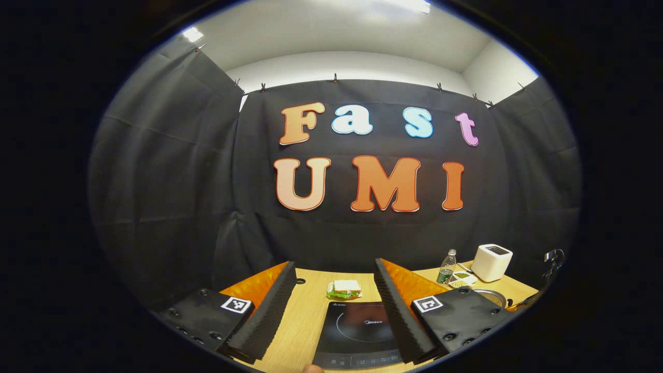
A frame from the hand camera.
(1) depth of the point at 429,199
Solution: about 773mm
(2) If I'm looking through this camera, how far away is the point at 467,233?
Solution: about 717mm
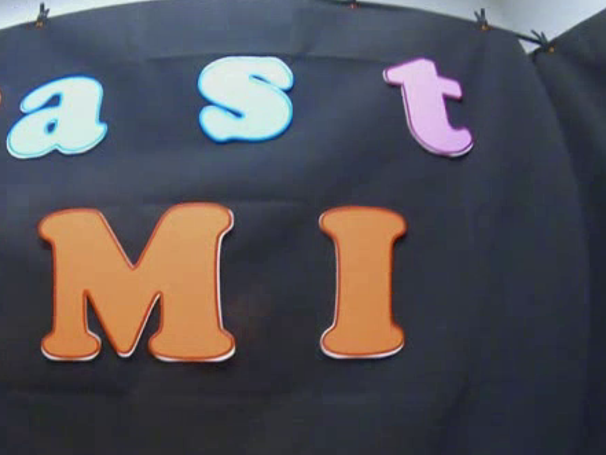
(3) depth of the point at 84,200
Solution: about 720mm
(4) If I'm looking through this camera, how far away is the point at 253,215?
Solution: about 753mm
